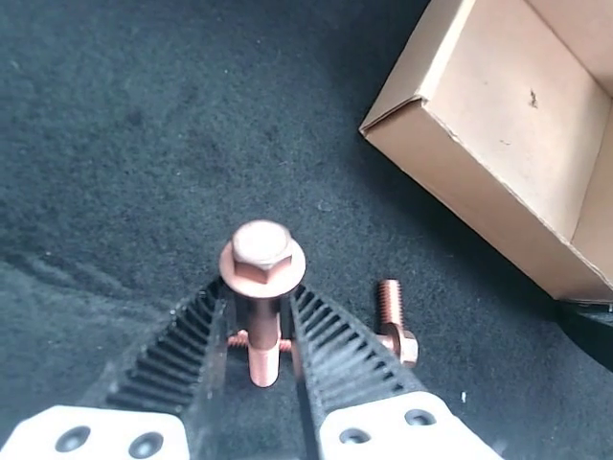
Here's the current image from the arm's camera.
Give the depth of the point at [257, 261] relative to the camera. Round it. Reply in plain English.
Its depth is about 10 cm.
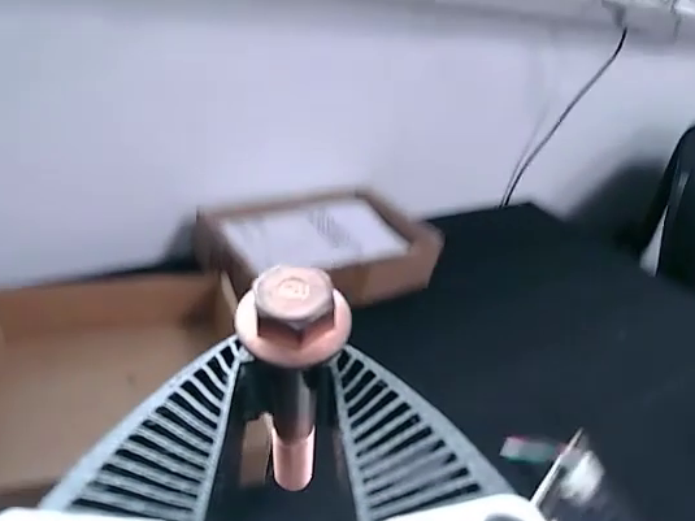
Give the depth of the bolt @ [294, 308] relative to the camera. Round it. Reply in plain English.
Its depth is about 10 cm.
